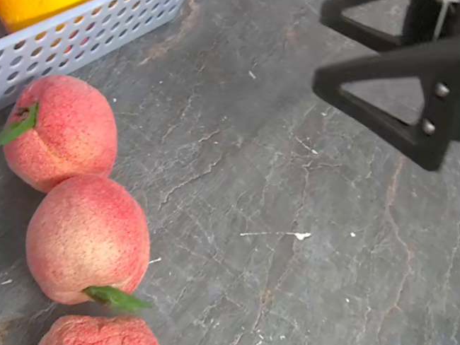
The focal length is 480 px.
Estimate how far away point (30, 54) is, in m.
0.29
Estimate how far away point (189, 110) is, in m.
0.40
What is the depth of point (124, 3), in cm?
33.0
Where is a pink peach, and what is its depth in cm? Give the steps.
Pixel: (88, 244)
Edge pixels: (26, 250), (146, 225)
Apparent size = √((146 - 26)² + (250 - 225)²) = 123 px
Actual size ≈ 6.4 cm
Depth = focal length × actual size / apparent size = 480 × 6.4 / 123 = 25.0 cm
